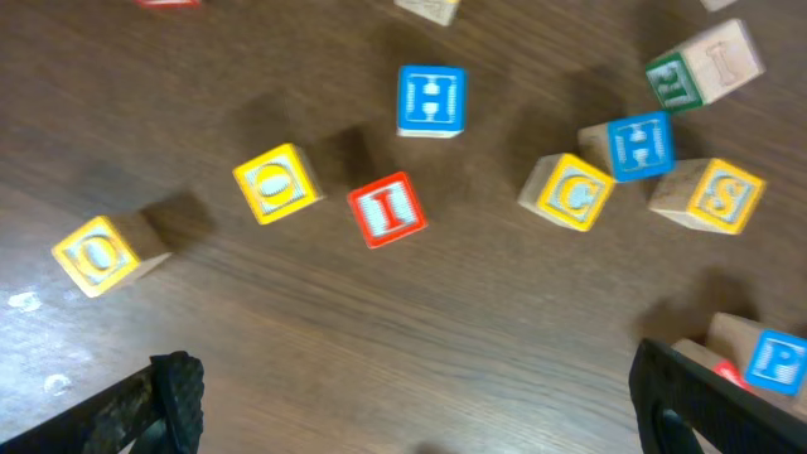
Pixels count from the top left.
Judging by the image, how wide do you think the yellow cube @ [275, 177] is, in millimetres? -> Best guess: 33 mm.
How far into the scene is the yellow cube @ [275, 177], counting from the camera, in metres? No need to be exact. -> Somewhere near 0.20 m.
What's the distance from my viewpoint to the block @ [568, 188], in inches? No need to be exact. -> About 8 in from the camera.
